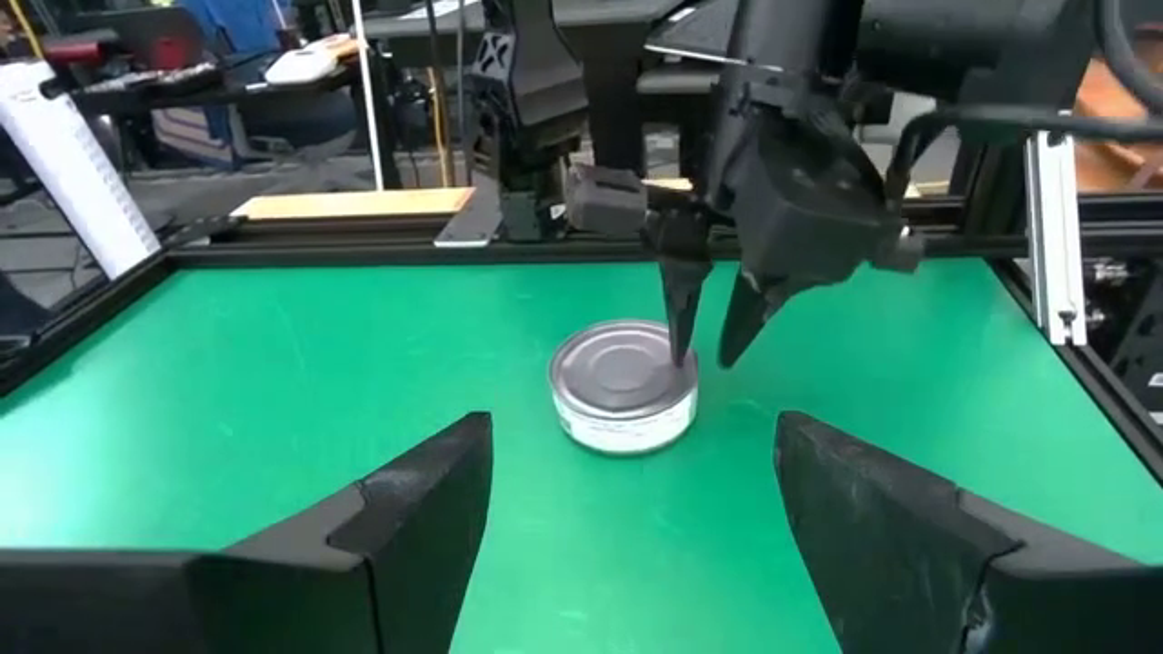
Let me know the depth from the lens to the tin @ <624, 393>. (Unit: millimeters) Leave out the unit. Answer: 322
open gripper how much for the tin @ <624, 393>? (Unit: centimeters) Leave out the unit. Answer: 8.0
